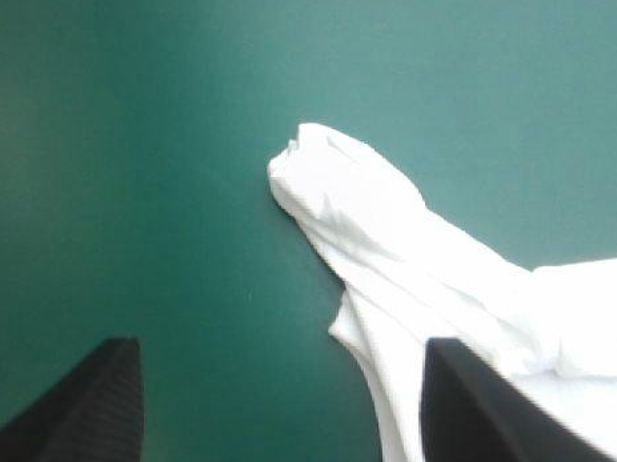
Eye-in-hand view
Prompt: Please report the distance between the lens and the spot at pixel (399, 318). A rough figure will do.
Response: The spot at pixel (399, 318) is at a depth of 36 centimeters.

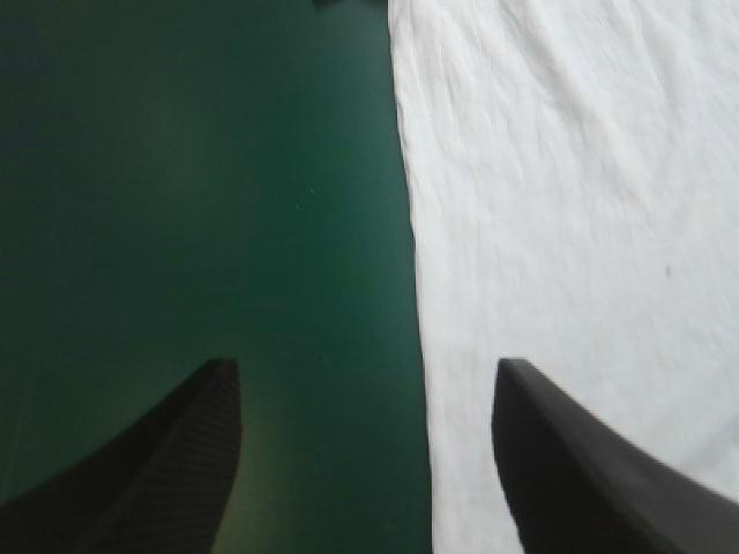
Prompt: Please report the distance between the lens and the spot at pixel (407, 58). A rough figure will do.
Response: The spot at pixel (407, 58) is at a depth of 36 centimeters.

